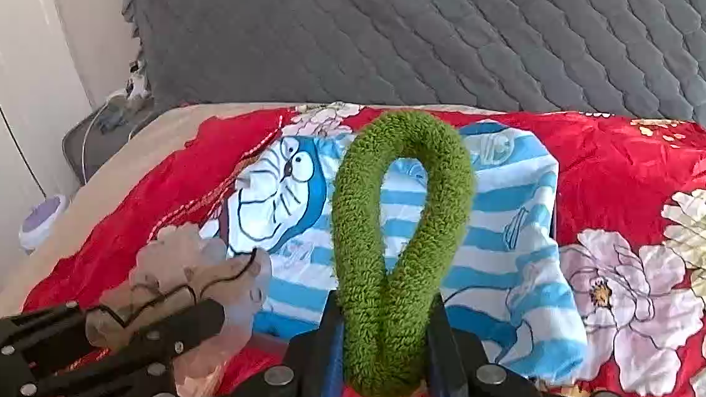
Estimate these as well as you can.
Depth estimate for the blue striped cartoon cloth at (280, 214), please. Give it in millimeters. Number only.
397
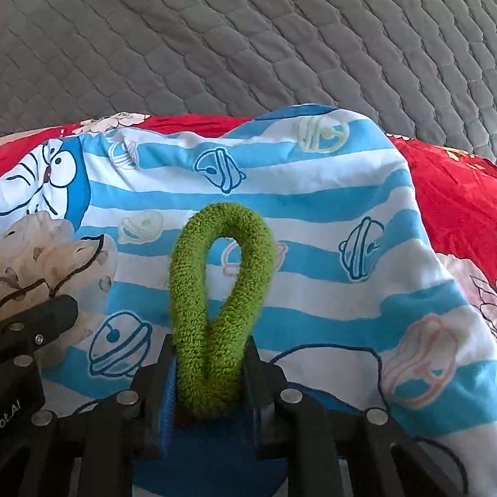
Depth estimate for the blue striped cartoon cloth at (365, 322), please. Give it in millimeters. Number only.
121
